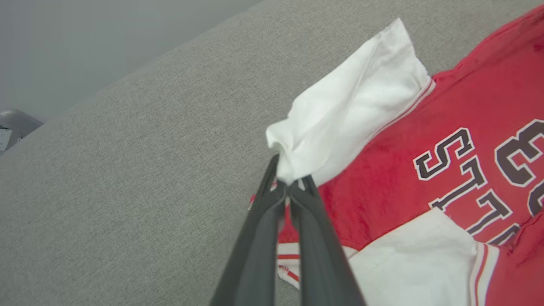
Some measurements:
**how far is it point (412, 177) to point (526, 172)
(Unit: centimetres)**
about 11.0 centimetres

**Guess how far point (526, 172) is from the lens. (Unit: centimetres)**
about 20.0 centimetres

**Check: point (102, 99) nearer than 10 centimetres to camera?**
no

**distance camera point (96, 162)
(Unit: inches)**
about 9.5 inches

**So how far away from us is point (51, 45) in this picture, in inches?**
about 15.4 inches

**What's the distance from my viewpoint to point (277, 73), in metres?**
about 0.258 metres

